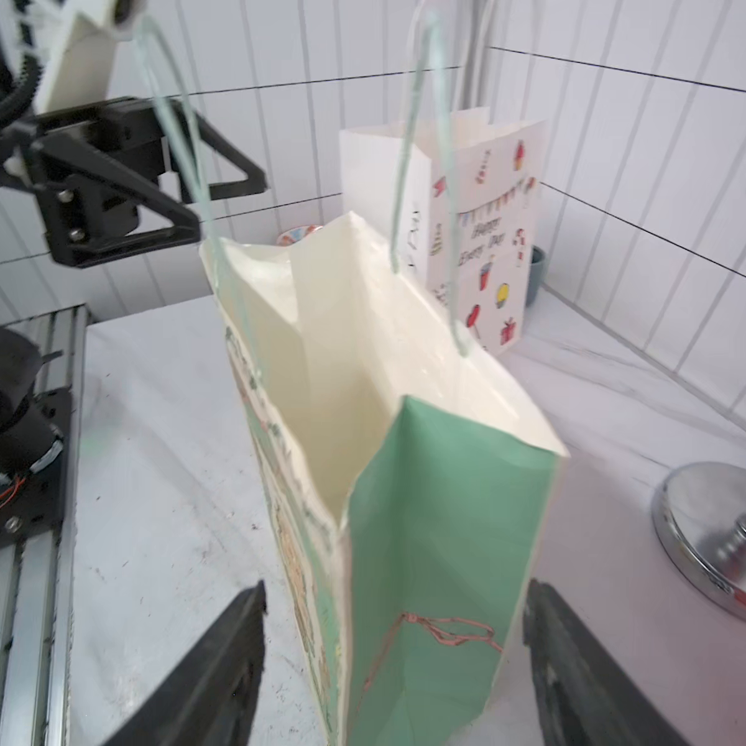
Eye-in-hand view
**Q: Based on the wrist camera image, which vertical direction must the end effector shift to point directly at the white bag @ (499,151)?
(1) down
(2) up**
(2)

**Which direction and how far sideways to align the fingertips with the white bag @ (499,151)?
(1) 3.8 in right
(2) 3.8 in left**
(1)

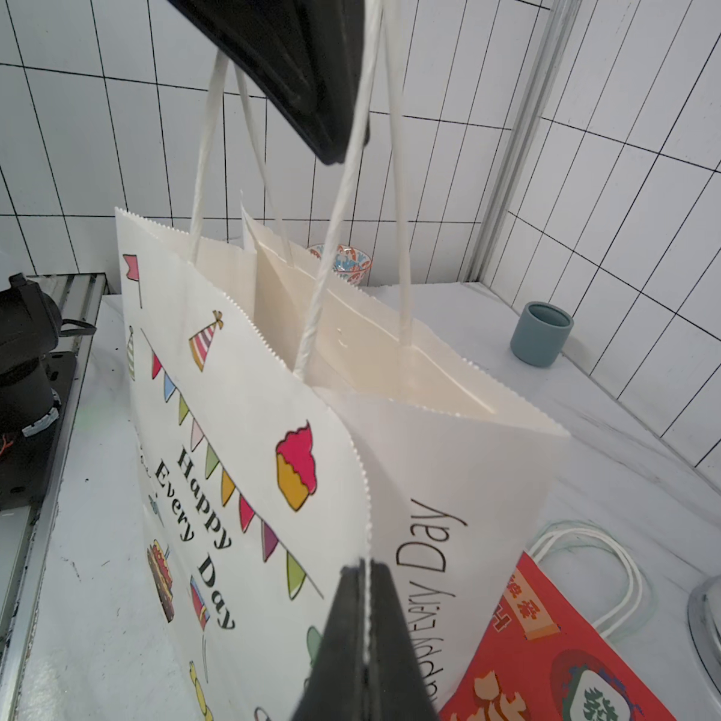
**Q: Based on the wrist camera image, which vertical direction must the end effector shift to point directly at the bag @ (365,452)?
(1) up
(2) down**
(1)

